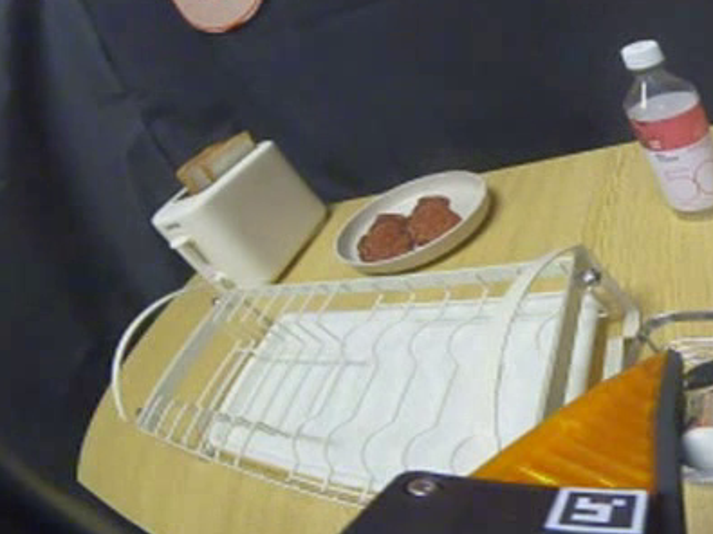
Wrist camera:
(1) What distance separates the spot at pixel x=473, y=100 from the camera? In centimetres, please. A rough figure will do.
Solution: 75 cm
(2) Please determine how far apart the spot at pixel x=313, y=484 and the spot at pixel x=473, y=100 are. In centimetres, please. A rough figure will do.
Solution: 58 cm
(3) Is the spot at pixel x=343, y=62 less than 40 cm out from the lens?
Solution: No
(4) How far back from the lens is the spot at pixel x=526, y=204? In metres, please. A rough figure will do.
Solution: 0.64 m
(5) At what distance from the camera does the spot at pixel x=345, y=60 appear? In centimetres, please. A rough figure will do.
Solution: 82 cm
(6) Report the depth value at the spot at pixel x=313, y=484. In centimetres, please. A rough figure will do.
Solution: 44 cm
